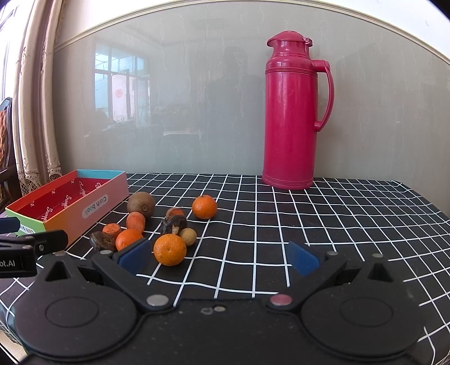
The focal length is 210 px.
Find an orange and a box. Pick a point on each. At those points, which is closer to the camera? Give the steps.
Orange: at (169, 247), depth ≈ 22.7 cm
Box: at (72, 212), depth ≈ 26.3 cm
Depths: 22.7 < 26.3
Closer: orange
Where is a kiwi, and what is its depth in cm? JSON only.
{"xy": [141, 202], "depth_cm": 32.5}
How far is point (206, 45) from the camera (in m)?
0.48
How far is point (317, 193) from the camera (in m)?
0.45
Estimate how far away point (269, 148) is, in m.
0.48
